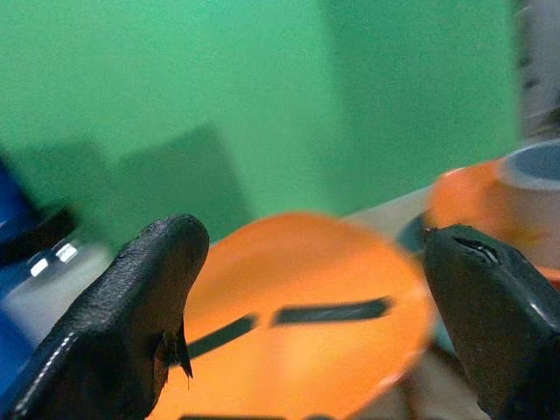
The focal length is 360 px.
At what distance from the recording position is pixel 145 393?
69 millimetres

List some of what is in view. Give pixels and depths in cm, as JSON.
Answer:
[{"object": "large orange plate", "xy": [297, 349], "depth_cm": 22.1}]

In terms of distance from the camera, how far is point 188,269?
0.089 meters

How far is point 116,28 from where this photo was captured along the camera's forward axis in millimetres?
360

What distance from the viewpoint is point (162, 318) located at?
0.073 m

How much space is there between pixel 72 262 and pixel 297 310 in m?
0.264

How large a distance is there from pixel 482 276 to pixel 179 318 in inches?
2.65

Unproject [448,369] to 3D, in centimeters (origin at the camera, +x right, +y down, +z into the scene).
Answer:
(11.1, 10.8, 24.1)

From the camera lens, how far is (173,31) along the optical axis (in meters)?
0.368

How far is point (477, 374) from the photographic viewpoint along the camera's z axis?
0.074 m

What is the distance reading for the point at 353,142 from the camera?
1.430 feet

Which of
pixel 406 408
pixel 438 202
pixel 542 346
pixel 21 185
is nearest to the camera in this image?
pixel 542 346

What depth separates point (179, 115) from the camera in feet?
1.309

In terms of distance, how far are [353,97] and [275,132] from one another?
101mm

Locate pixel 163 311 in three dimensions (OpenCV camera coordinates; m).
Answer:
(-0.025, 0.021, 0.073)

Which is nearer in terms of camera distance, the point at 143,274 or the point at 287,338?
the point at 143,274

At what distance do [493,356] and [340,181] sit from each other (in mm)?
391

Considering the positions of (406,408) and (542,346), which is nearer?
(542,346)
